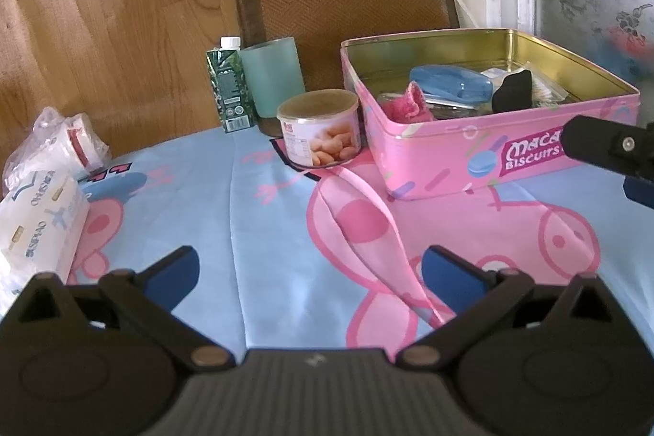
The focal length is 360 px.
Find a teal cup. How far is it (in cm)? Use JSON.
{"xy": [270, 83], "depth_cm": 49.0}
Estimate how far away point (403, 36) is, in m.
0.526
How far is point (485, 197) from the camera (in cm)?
28.4
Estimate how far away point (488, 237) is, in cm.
24.6
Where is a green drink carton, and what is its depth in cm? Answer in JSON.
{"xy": [230, 92], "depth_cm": 49.1}
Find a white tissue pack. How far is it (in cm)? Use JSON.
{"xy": [34, 229], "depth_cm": 24.7}
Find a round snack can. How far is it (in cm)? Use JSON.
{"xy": [320, 135], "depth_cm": 35.6}
